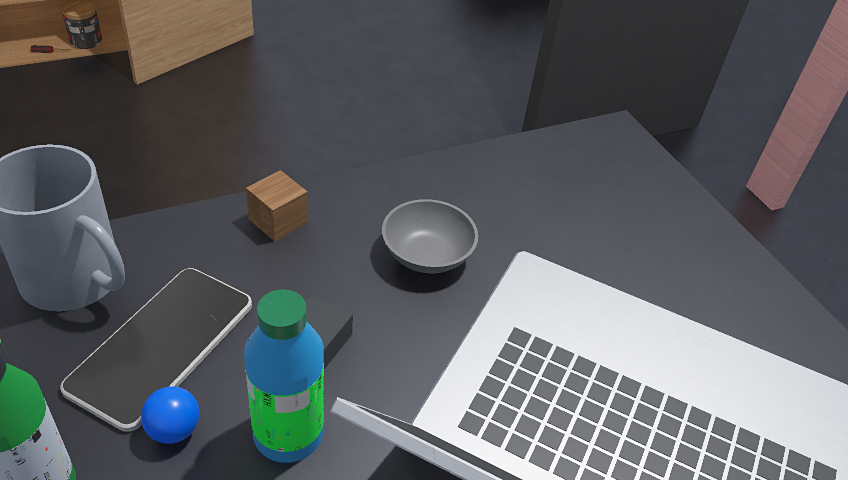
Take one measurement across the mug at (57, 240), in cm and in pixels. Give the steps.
Actual size ≈ 13.4 cm
Edges: (30, 147), (77, 308)
Size in pixels = √((77 - 30)² + (308 - 147)²) = 168 px
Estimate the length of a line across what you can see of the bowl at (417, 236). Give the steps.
Actual size ≈ 8.5 cm
Edges: (383, 236), (477, 236)
Size in pixels = 477 - 383 = 94 px
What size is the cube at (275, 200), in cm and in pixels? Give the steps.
Actual size ≈ 5.4 cm
Edges: (264, 178), (291, 231)
Size in pixels = √((291 - 264)² + (231 - 178)²) = 59 px
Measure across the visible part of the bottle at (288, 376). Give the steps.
Actual size ≈ 5.0 cm
Edges: (246, 376), (323, 376)
Size in pixels = 323 - 246 = 77 px
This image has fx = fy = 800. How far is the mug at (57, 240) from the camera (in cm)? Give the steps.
Depth = focal length · actual size / size in pixels = 800 · 13.4 / 168 = 63.8 cm
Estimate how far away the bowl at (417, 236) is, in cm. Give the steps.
Depth = focal length · actual size / size in pixels = 800 · 8.5 / 94 = 72.3 cm
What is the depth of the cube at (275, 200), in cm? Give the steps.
Depth = focal length · actual size / size in pixels = 800 · 5.4 / 59 = 73.2 cm
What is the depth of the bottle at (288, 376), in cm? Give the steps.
Depth = focal length · actual size / size in pixels = 800 · 5.0 / 77 = 51.9 cm
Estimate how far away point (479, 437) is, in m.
0.591
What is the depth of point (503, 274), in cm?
71.4
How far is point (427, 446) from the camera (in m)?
0.390
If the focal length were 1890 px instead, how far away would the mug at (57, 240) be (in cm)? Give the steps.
Depth = focal length · actual size / size in pixels = 1890 · 13.4 / 168 = 150.8 cm
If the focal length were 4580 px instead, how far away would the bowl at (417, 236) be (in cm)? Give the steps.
Depth = focal length · actual size / size in pixels = 4580 · 8.5 / 94 = 414.1 cm
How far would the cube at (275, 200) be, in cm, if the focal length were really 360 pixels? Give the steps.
Depth = focal length · actual size / size in pixels = 360 · 5.4 / 59 = 32.9 cm
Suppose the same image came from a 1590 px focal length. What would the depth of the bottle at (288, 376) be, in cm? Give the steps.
Depth = focal length · actual size / size in pixels = 1590 · 5.0 / 77 = 103.2 cm
